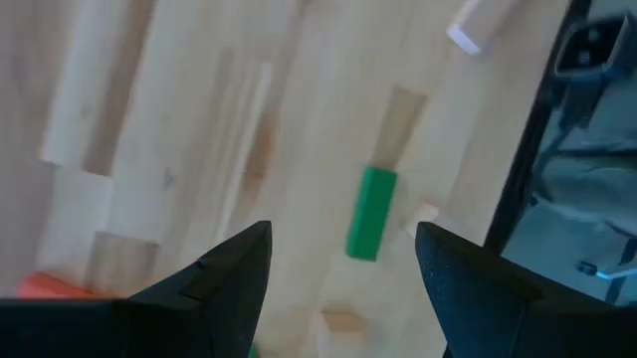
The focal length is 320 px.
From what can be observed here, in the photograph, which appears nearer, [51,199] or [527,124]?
[51,199]

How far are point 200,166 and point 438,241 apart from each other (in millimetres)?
194

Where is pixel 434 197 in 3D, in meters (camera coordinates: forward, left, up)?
(0.284, -0.100, -0.013)

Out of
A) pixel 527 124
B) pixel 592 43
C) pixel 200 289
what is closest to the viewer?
pixel 200 289

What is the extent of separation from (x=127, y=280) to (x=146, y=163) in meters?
0.089

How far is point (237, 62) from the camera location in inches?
9.24

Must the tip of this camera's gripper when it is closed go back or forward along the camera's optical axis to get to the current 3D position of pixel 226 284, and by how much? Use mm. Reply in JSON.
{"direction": "back", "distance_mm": 45}

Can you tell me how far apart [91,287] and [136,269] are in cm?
3.3

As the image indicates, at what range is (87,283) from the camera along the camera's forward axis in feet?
0.761

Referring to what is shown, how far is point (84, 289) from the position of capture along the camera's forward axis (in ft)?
0.761

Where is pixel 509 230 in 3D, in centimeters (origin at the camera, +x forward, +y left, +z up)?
(30.5, -18.0, -4.6)

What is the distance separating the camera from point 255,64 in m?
0.238

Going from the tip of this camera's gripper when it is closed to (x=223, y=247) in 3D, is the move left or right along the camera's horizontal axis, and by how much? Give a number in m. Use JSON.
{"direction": "left", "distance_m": 0.035}

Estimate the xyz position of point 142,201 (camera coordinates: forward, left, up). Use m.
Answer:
(0.233, 0.129, -0.014)

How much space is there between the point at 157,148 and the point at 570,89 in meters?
0.335

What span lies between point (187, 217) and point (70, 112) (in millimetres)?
105

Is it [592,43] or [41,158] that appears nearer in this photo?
[41,158]

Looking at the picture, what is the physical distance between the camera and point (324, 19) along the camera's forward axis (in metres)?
0.244

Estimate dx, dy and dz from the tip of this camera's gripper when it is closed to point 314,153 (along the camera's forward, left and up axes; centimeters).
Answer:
(14.6, 1.5, 4.2)

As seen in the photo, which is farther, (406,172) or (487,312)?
(406,172)

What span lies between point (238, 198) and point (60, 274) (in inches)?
5.34

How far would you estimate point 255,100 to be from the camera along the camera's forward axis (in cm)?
24.1

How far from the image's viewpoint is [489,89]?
281 mm

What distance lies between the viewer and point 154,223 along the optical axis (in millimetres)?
237

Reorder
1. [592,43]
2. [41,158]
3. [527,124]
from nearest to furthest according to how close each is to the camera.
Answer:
[41,158] < [592,43] < [527,124]

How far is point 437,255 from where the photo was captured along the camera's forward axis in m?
0.092

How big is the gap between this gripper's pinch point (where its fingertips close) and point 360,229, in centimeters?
15.5
